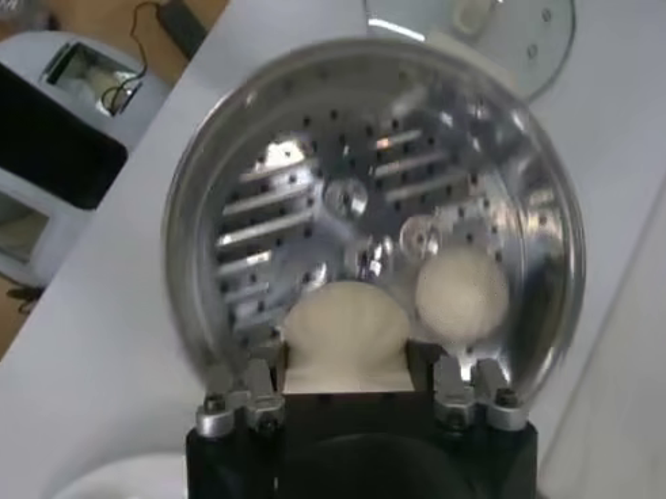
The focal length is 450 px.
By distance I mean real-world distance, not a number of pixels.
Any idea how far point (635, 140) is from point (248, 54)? 51.1 cm
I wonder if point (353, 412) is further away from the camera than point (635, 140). no
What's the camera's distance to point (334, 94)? 35.3 cm
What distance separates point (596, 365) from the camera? 54.0 cm
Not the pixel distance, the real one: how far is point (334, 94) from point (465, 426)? 27.7 cm
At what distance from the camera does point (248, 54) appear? 54.0 cm
